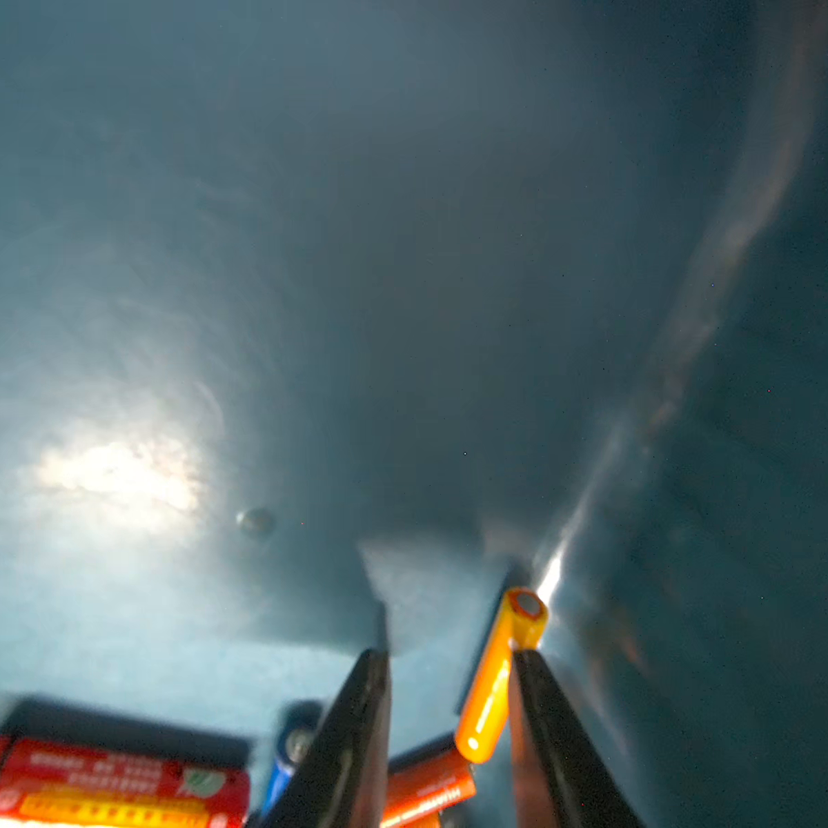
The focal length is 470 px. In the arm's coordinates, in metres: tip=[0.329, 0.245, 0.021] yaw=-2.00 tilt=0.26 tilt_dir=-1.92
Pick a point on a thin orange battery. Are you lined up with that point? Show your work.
Thin orange battery: pixel (495, 681)
Spot straight below the gripper: (433, 641)
Gap right in the picture ≈ 0.012 m
Gap up in the picture ≈ -0.007 m
Picture right, in the arm's axes = (cos(yaw), sin(yaw)) = (cos(-2.00), sin(-2.00)) = (-0.416, -0.909)
Picture up, in the arm's axes = (-sin(yaw), cos(yaw)) = (0.909, -0.416)
Move = gap right × picture right + gap up × picture up = 0.012 × (-0.416, -0.909) + (-0.007) × (0.909, -0.416) = (-0.011, -0.008) m
Goal = tip + move = (0.329, 0.245) + (-0.011, -0.008) = (0.318, 0.237) m
Length of the move = √((-0.011)² + (-0.008)²) = 0.014 m
Lined up (within 0.02 m)? 0.014 < 0.02, so yes
